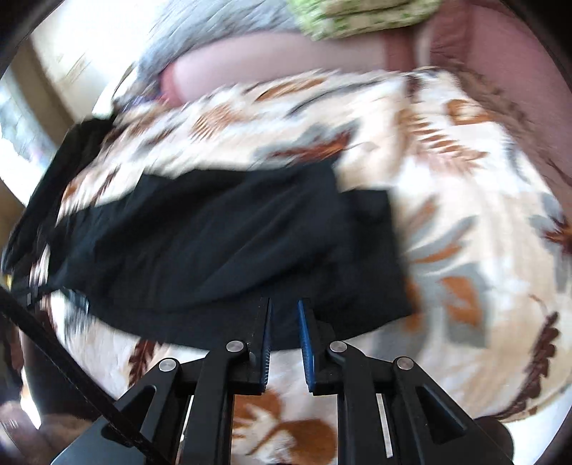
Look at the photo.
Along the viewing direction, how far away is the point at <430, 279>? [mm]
126 mm.

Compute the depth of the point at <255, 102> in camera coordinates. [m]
0.361 m.

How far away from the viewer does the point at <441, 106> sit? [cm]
24.7 cm.

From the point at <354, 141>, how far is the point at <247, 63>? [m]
0.485 m.

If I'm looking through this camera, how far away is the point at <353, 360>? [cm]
6.8 cm.

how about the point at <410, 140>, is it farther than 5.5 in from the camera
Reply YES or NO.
YES.

